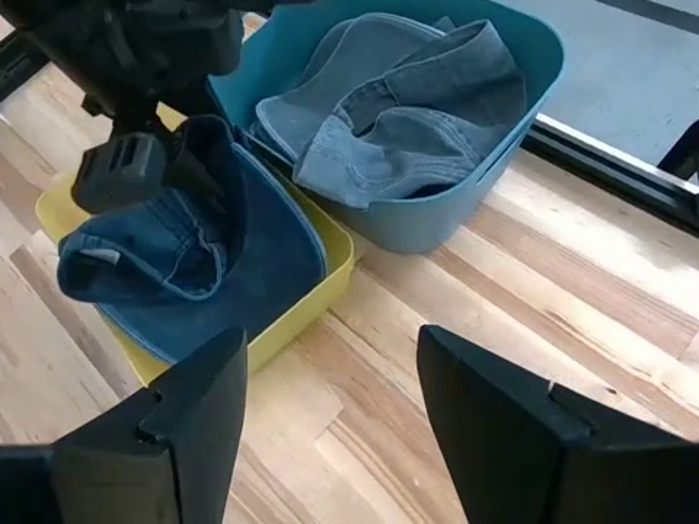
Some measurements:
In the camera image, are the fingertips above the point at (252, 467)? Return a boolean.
True
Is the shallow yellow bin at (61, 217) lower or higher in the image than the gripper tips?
Higher
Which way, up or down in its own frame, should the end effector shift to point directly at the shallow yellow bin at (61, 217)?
Down
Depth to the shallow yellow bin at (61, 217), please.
0.456 meters
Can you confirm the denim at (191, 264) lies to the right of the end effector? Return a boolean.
False
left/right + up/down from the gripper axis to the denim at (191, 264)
Left by 0.097 meters, down by 0.085 meters
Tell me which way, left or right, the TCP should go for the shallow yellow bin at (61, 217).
Left
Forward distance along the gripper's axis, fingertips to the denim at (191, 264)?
0.274 meters
